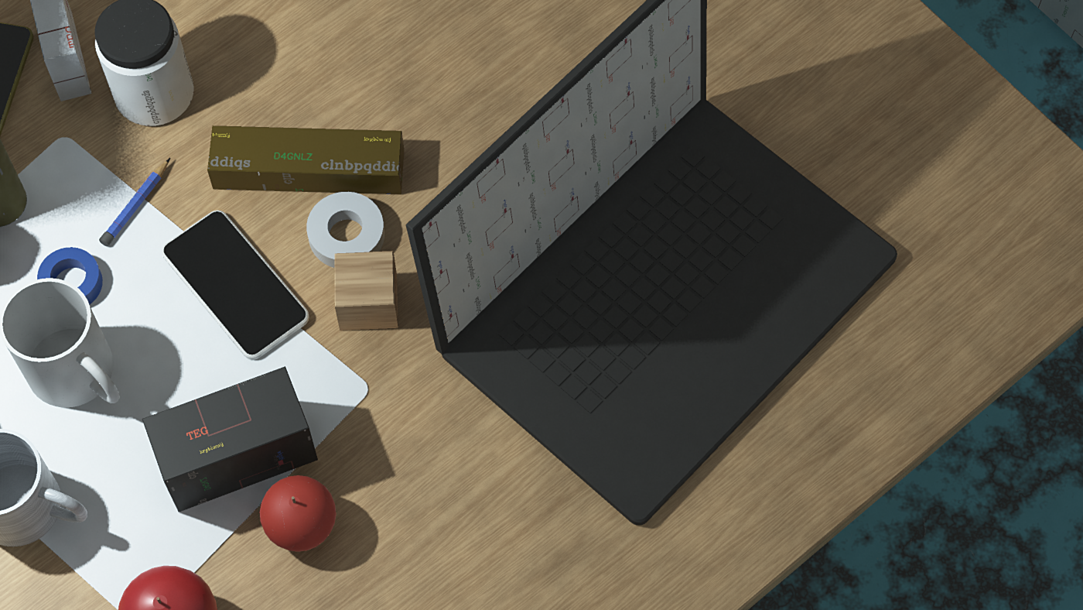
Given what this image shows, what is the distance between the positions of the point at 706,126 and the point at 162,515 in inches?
24.19

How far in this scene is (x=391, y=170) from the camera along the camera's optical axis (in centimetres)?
189.7

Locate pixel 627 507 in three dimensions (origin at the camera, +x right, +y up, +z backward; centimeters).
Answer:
(7.4, -17.4, -179.0)

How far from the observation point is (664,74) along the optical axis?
185.0cm

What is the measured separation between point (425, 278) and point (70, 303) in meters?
0.33

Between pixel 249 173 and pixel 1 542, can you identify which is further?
pixel 249 173

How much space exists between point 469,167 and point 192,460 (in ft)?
1.11

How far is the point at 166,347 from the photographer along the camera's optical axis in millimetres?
1863

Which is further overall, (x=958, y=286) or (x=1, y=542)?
(x=958, y=286)

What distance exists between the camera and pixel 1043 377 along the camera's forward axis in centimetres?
260.5

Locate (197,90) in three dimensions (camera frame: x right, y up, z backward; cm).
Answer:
(-32.7, 20.4, -197.6)

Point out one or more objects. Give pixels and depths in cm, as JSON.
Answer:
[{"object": "box", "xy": [61, 47], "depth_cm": 190.8}, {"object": "cube", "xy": [366, 290], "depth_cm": 183.1}]

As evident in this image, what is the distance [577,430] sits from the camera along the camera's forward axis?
1.82m

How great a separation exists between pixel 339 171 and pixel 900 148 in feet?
1.72

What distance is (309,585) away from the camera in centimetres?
177.3

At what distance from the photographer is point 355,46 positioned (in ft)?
6.55

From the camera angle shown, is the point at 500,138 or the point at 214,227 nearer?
the point at 500,138

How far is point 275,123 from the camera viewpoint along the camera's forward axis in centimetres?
196.1
